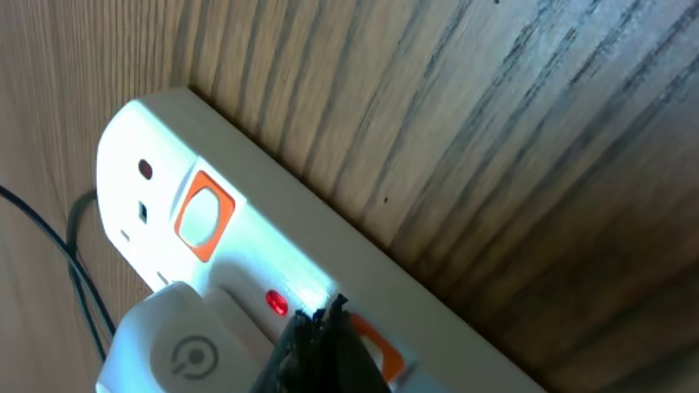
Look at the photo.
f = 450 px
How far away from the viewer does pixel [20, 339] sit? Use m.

0.591 m.

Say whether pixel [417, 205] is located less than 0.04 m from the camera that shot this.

No.

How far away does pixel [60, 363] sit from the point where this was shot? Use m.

0.499 m.

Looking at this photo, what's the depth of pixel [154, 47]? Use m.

0.144 m.

